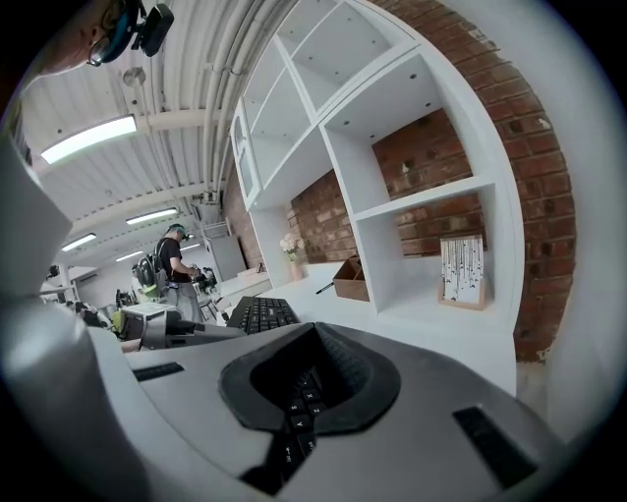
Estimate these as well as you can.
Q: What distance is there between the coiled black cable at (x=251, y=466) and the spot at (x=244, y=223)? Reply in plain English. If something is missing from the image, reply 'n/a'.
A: n/a
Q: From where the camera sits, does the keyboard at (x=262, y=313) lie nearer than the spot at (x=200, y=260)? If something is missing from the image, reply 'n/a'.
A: yes
